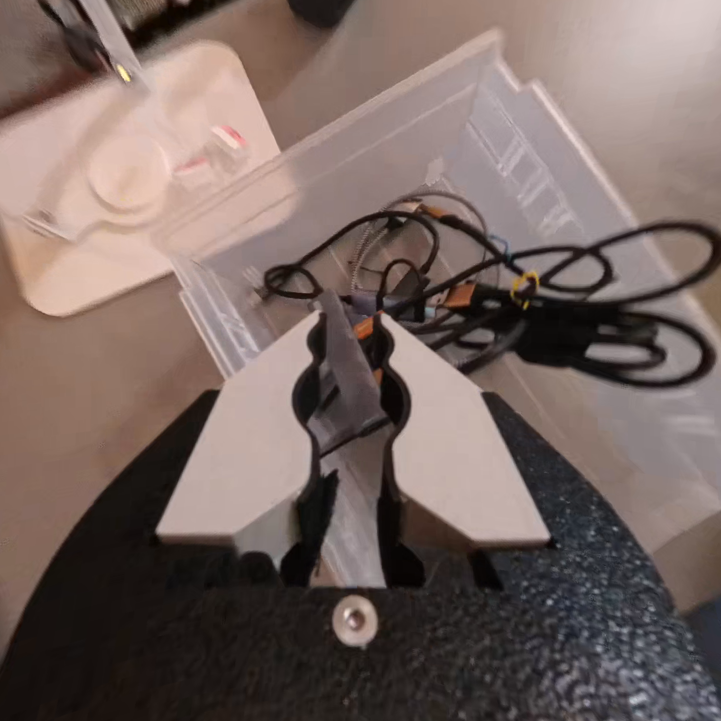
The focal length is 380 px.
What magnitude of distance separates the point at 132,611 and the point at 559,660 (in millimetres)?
56

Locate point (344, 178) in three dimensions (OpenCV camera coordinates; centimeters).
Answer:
(-1.1, -11.4, 23.6)

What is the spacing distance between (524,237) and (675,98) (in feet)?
0.60

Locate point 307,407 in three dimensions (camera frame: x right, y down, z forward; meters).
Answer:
(-0.015, 0.013, 0.105)

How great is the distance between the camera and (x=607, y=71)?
0.30m

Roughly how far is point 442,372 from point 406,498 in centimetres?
4.1

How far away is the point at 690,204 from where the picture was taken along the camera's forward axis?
294mm

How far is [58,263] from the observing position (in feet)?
0.95

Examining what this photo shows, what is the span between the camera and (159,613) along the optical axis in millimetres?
51

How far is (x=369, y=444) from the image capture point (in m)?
0.28

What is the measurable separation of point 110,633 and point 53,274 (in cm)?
33.2

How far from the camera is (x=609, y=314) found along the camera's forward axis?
0.17 m

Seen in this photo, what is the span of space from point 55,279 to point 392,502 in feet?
1.10

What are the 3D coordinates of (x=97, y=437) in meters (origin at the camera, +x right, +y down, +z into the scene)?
(-0.199, 0.057, 0.284)

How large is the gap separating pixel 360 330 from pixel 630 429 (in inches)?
7.94

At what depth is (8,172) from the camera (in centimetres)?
29.6

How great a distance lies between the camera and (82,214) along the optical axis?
28.9 cm

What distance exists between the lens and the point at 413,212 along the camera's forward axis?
10.93 inches
